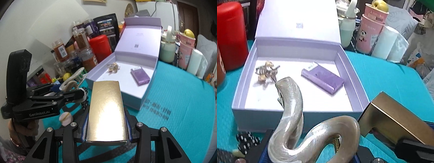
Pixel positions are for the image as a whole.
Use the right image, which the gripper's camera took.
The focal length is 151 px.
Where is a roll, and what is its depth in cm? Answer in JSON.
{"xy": [385, 45], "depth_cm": 45.8}
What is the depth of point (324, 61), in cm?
40.8
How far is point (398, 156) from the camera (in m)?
0.11
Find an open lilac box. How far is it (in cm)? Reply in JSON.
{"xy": [329, 105], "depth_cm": 30.0}
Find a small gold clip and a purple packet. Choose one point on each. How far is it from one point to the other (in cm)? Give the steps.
Small gold clip: at (267, 72), depth ~ 30.3 cm
Purple packet: at (323, 79), depth ~ 32.7 cm
Difference across the image ~ 12.0 cm
Depth difference = 32.7 - 30.3 = 2.4 cm
Total distance = sqrt(difference across the image**2 + depth difference**2) = sqrt(12.0**2 + 2.4**2) = 12.2 cm
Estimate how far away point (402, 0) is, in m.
1.46
